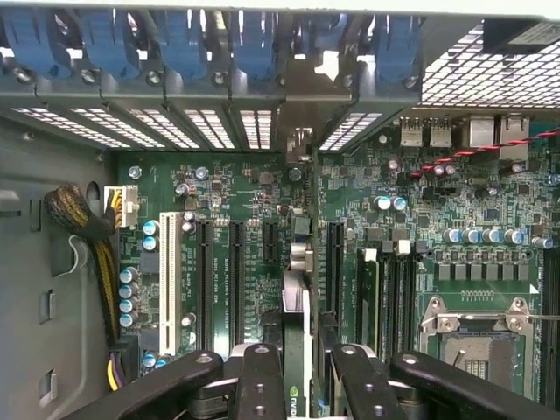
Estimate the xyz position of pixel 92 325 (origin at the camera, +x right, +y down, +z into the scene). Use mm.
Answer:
(-108, 64, 197)

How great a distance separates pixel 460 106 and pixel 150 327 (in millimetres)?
222

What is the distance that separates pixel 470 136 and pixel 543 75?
0.06m

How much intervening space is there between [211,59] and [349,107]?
0.159 ft

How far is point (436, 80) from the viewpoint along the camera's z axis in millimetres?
146

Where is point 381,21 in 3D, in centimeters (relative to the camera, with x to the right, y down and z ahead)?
(2.9, -5.3, 9.5)

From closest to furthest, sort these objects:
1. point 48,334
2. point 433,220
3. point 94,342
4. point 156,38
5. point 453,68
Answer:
point 156,38
point 453,68
point 48,334
point 94,342
point 433,220

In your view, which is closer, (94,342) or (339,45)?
(339,45)

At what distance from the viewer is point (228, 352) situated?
21.7 cm

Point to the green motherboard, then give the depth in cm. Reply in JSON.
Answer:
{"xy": [437, 201], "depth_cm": 22.1}

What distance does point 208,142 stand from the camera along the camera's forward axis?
7.27 inches

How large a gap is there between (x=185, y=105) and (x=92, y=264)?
0.13 metres

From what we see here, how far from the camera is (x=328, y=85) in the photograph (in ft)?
0.36

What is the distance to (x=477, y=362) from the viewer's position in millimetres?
223

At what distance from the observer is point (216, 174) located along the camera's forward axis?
217 millimetres

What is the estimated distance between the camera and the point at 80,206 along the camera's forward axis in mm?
150

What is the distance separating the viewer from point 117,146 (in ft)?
0.65
